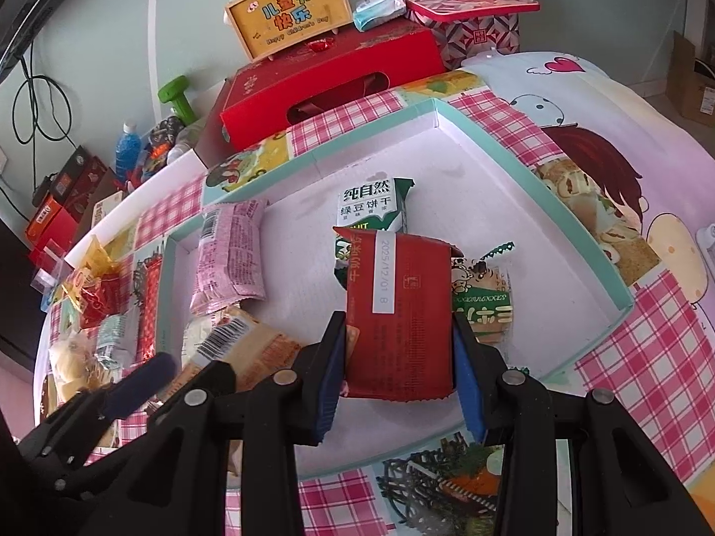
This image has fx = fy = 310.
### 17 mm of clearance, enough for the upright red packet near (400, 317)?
No

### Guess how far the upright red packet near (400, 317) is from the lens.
11.1 cm

